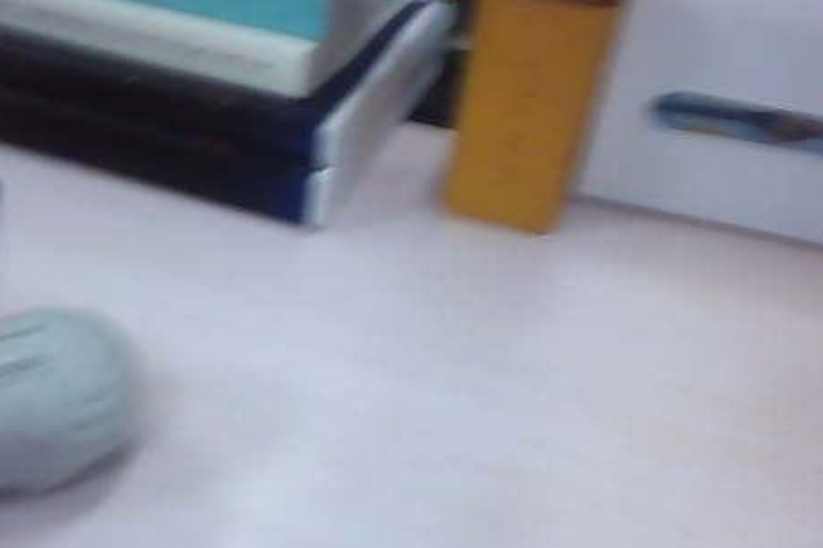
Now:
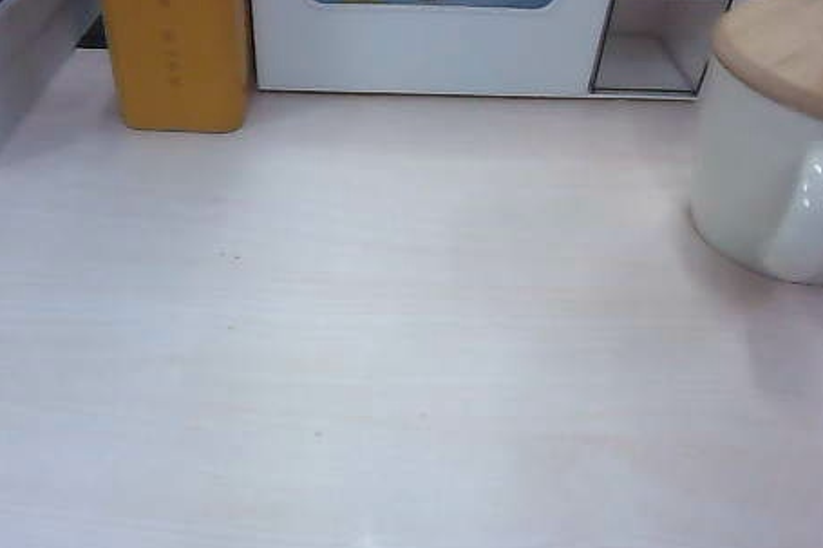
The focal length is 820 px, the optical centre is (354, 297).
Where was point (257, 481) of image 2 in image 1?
out of view
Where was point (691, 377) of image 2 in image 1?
out of view
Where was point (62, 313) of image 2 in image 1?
[383, 389]
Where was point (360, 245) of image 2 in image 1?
[670, 384]
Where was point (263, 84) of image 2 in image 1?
[584, 192]
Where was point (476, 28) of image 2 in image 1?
out of view
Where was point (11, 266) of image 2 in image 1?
[341, 331]
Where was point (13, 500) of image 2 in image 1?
out of view
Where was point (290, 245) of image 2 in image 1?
[598, 368]
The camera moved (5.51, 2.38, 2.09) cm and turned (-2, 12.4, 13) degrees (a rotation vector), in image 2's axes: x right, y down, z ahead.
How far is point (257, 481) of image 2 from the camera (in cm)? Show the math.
Same point in image 1: out of view, so can't triangulate
Depth ≈ 24.5 cm
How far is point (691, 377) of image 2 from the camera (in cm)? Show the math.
Same point in image 1: out of view, so can't triangulate
Depth ≈ 28.6 cm
